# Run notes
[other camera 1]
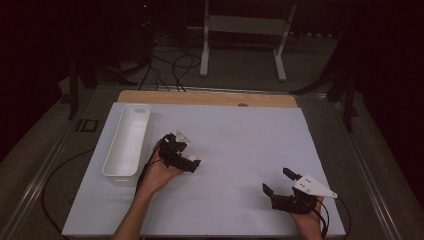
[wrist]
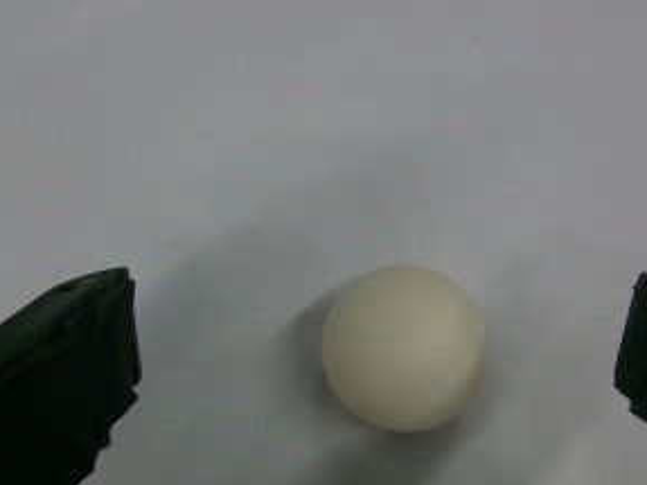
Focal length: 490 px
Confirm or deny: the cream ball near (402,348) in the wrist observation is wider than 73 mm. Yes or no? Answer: No
